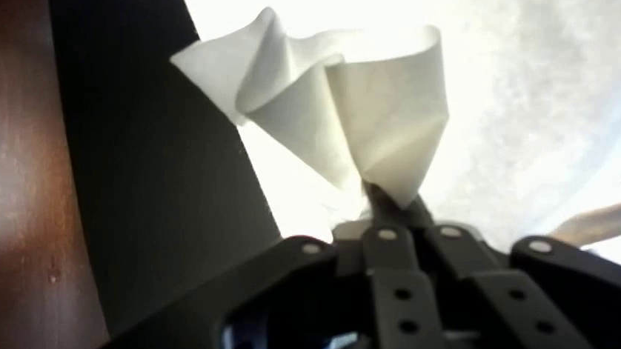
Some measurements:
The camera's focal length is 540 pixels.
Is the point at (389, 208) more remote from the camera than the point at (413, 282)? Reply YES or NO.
YES

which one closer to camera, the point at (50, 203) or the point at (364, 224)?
the point at (364, 224)

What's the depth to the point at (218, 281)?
10.9 cm

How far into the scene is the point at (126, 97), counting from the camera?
34.8 cm

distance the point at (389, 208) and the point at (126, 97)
25.3 cm

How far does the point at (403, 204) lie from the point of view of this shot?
14.9 cm

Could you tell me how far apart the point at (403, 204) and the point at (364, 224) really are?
1.2 cm

